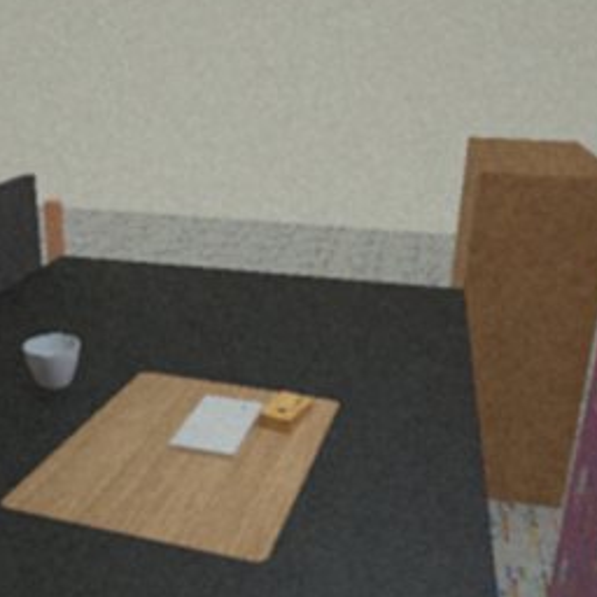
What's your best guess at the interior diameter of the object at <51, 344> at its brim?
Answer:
63 mm
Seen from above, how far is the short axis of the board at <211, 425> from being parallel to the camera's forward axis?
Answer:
78°
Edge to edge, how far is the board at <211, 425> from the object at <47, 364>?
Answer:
166 mm
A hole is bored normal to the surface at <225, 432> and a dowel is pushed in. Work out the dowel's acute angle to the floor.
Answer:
90°
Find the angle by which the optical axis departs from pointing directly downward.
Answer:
71°
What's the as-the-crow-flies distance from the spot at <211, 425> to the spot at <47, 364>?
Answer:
218 mm
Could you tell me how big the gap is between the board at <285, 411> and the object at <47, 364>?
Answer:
241 mm
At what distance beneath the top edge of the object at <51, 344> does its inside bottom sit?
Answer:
42 mm
